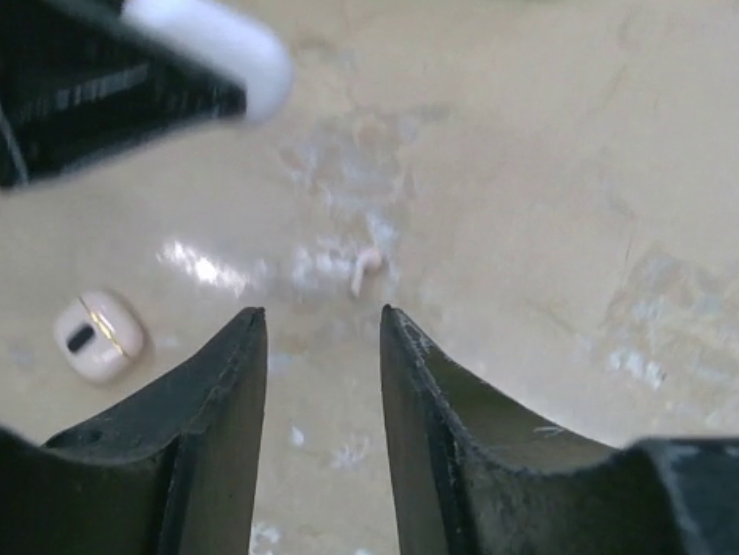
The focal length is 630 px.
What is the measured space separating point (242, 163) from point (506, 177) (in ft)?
0.580

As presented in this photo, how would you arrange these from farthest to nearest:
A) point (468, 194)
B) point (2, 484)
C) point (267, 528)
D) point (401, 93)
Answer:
point (401, 93)
point (468, 194)
point (267, 528)
point (2, 484)

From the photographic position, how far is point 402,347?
0.380 feet

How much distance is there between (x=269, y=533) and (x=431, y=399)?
0.291m

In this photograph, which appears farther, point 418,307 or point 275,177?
point 275,177

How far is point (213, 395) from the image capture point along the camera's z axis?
91mm

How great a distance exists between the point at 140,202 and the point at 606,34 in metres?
0.343

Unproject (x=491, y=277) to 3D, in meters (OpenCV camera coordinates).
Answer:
(0.073, 0.000, 0.384)

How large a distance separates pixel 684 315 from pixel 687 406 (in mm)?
51

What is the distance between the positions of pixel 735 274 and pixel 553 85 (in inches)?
6.42

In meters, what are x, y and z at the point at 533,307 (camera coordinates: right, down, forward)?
(0.096, 0.017, 0.377)

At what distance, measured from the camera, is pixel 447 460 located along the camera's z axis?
0.241 ft

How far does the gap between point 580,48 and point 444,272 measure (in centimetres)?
19.0

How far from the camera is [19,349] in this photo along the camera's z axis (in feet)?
1.288

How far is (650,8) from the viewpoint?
0.439 m

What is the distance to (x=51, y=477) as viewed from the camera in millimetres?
42

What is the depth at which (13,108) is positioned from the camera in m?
0.180

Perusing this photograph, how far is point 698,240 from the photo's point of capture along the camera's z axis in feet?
1.256

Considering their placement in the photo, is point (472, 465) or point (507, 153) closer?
point (472, 465)

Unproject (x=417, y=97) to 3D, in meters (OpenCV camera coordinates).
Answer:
(0.033, -0.124, 0.430)

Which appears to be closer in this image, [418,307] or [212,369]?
[212,369]

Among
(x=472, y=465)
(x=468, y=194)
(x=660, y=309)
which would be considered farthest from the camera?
(x=468, y=194)

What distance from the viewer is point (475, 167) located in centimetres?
40.9
